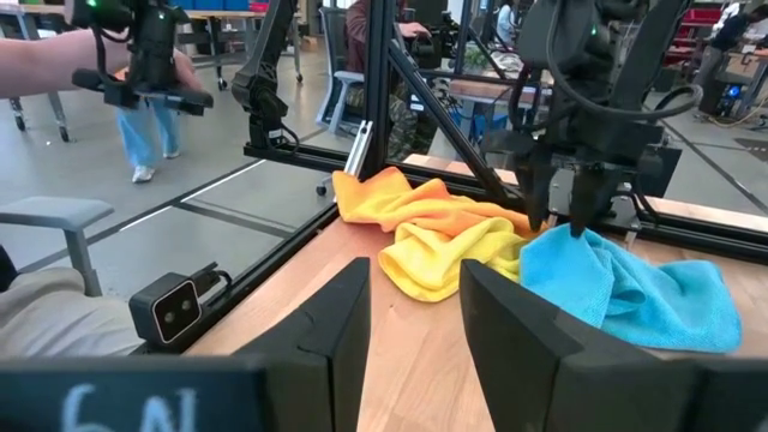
If the robot picked up the blue cloth at (663,306), it would carry it to the towel at (451,228) by moving it to the left in the frame.
The answer for where the towel at (451,228) is vertically in the image relative to the blue cloth at (663,306) is up.
